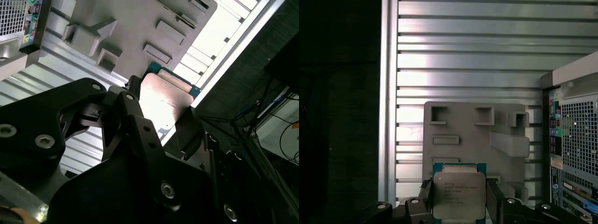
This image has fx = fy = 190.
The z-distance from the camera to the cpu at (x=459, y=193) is 15.0 cm.
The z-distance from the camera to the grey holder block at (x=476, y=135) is 39.5 cm.
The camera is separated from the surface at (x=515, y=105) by 40.1 cm.
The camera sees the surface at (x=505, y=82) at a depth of 40.7 cm.
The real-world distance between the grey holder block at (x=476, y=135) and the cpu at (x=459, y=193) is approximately 25.1 cm.
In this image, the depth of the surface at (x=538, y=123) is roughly 40.6 cm.
